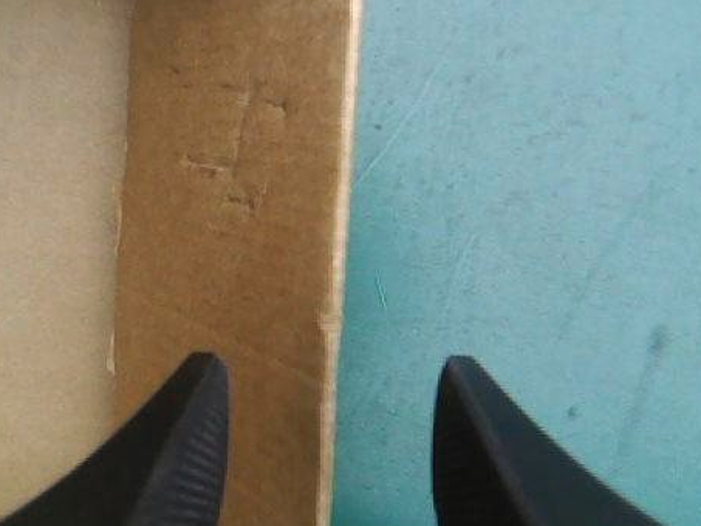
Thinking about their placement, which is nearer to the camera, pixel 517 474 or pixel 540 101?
pixel 517 474

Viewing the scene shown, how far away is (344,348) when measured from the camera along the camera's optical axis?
0.841 ft

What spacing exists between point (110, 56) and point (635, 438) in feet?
0.70

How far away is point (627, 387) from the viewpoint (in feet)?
0.87

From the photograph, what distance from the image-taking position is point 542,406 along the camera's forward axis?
0.26m

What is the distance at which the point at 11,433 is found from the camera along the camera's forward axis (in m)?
0.25

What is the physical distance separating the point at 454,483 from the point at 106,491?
0.05 m

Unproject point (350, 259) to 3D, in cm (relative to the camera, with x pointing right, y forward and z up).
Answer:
(0.0, 25.3, 0.1)

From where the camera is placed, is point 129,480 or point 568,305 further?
point 568,305

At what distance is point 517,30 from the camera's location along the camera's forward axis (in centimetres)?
25.0

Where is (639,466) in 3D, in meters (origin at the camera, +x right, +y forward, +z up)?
(0.097, 0.268, -0.068)

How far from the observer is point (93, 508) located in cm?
7.7

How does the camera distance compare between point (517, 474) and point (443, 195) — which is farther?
point (443, 195)

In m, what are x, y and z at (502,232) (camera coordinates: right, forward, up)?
(0.050, 0.256, 0.010)

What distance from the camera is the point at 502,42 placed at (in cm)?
25.0

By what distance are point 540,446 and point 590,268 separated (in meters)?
0.18

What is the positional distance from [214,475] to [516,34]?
0.622 ft

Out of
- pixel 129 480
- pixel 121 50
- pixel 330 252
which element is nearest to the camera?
pixel 129 480

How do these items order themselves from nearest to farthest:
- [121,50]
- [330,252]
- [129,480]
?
[129,480] → [330,252] → [121,50]

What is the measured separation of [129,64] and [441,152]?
10.5 centimetres

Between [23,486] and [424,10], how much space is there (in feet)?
0.66

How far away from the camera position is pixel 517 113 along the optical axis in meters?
0.25

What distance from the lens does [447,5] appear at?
0.25 m
